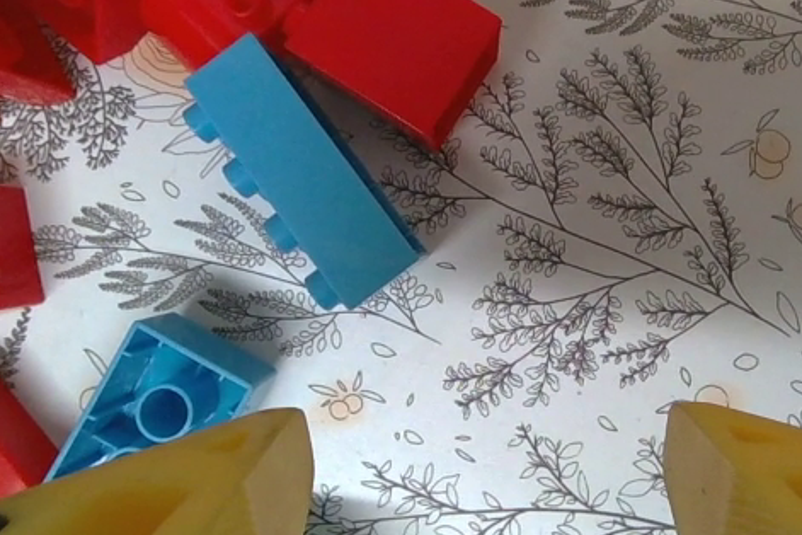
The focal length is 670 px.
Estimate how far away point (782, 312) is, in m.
0.174
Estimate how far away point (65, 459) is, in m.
0.150
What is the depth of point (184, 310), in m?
0.174
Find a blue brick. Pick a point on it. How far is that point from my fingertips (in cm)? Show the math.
Where the fingertips would meet: at (490, 436), depth ≈ 9.3 cm
Blue brick: at (293, 159), depth ≈ 14.5 cm
Ahead = object depth − fingertip depth = 14.5 − 9.3 = 5.2 cm
Right of the fingertips ≈ -4.2 cm
Down from the fingertips ≈ -4.1 cm
Total distance = √(ahead² + right² + down²) = √(5.2² + (-4.2)² + (-4.1)²) = 7.8 cm
